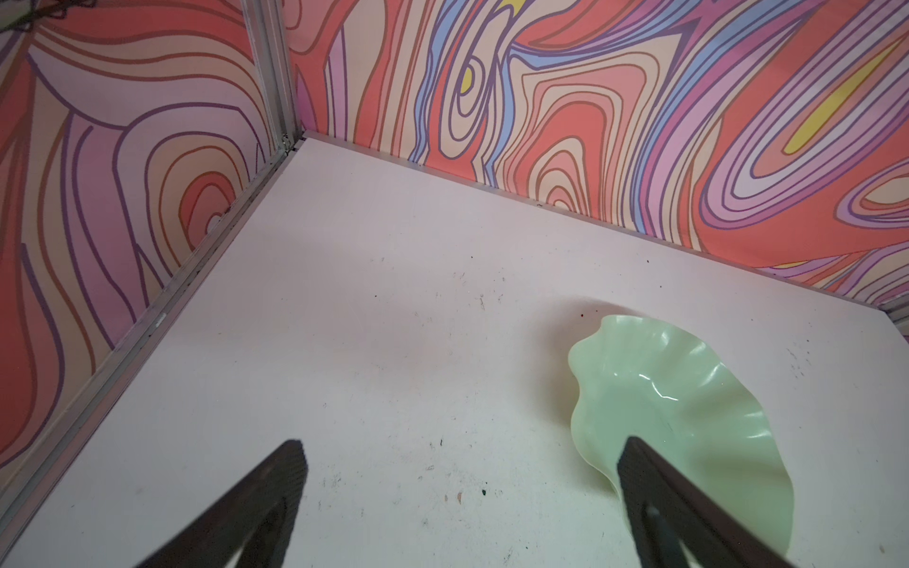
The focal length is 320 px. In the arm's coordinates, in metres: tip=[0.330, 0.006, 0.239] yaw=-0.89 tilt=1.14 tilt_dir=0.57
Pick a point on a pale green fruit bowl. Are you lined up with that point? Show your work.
Pale green fruit bowl: at (661, 391)
Where the gripper would land if lowered vertically: (388, 517)
Gap right in the image ≈ 0.311 m
Gap up in the image ≈ 0.119 m
Image right, in the arm's axes = (cos(yaw), sin(yaw)) = (cos(-0.89), sin(-0.89)) = (0.629, -0.777)
Image up, in the arm's axes = (-sin(yaw), cos(yaw)) = (0.777, 0.629)
Move = gap right · image right + gap up · image up = 0.311 · (0.629, -0.777) + 0.119 · (0.777, 0.629) = (0.288, -0.167) m
Target = tip + move = (0.330, 0.006) + (0.288, -0.167) = (0.618, -0.161) m
Length of the move = √(0.288² + (-0.167)²) = 0.333 m
Lined up (within 0.02 m)? 0.333 ≥ 0.02, so no
